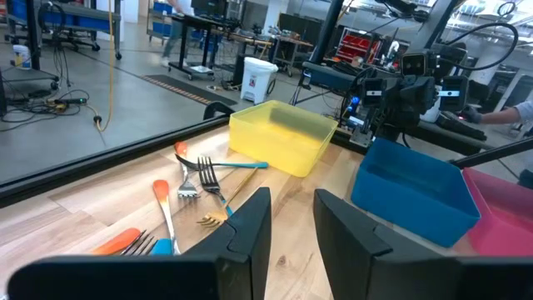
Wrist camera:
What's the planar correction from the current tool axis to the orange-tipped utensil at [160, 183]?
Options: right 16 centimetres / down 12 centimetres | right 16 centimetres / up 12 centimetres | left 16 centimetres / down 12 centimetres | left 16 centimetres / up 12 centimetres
left 16 centimetres / down 12 centimetres
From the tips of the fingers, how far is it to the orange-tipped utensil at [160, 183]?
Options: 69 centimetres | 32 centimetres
32 centimetres
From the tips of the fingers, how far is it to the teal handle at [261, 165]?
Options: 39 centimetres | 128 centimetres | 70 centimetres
39 centimetres
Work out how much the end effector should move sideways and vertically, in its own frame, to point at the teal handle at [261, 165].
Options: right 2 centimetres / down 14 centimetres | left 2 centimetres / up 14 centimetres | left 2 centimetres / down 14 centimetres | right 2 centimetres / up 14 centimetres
left 2 centimetres / down 14 centimetres
